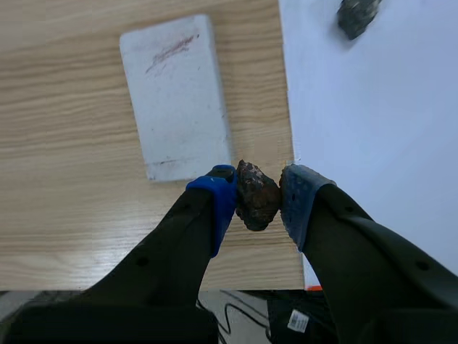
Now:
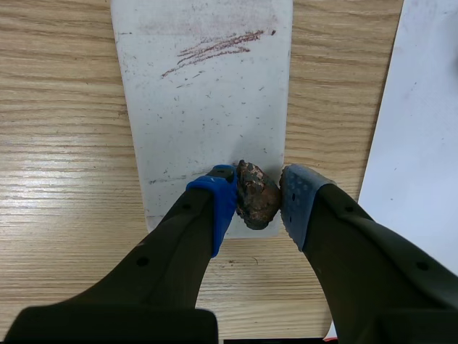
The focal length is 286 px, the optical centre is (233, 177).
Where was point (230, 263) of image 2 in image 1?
hidden
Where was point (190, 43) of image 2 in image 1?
[157, 51]
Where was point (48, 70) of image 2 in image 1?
[95, 85]
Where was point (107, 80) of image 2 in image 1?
[123, 84]
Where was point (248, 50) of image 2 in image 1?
[188, 49]
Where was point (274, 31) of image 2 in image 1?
[198, 35]
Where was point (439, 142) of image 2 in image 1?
[341, 89]
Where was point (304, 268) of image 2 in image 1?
hidden
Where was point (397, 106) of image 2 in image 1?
[298, 69]
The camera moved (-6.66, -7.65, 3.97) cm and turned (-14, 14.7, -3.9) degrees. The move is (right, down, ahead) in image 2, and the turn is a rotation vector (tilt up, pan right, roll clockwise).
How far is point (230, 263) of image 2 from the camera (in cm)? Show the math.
In image 1: hidden, so can't triangulate
Depth by eye ≈ 15.6 cm
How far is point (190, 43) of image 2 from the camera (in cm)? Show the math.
In image 1: (157, 51)
Lens distortion: small
With the camera's turn undone = (157, 51) rotated by (14, -14.7, 3.9) degrees = (63, -78)
Shift in x = 63 - 190 = -127 px
Pixels from centre = 63 - 233 = -170 px
Depth = (focal length · move right - pixels from centre · move ahead) / shift = (286 · (-6.66) - (-170) · 3.97) / (-127) = (-1904.76 - (-674.9)) / (-127) = -1229.86 / (-127) = 9.7 cm
